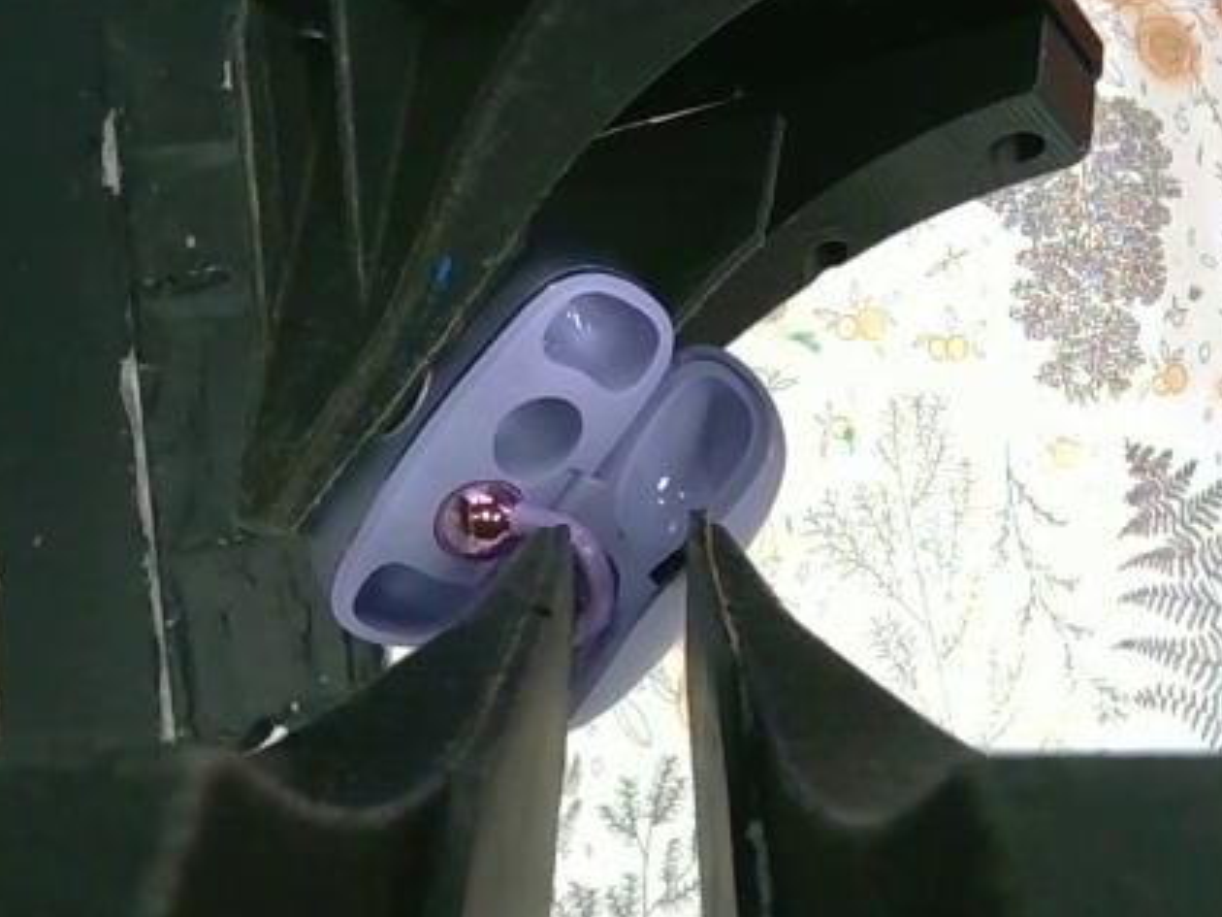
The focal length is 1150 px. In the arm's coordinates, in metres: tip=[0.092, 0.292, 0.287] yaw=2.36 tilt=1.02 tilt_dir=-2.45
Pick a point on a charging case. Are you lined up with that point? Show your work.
Charging case: pixel (568, 394)
Where the gripper would land if lowered straight down: (618, 547)
Error right in the image ~ -0.008 m
Error up in the image ~ 0.021 m
Image right, in the arm's axes = (cos(yaw), sin(yaw)) = (cos(2.36), sin(2.36)) = (-0.710, 0.704)
Image up, in the arm's axes = (-sin(yaw), cos(yaw)) = (-0.704, -0.710)
Move = error right * image right + error up * image up = -0.008 * (-0.710, 0.704) + 0.021 * (-0.704, -0.710) = (-0.009, -0.021) m
New position = tip + move = (0.092, 0.292) + (-0.009, -0.021) = (0.083, 0.271) m
Distance to move = sqrt((-0.009)**2 + (-0.021)**2) = 0.023 m
Lined up (within 0.02 m)? 0.023 >= 0.02, so no
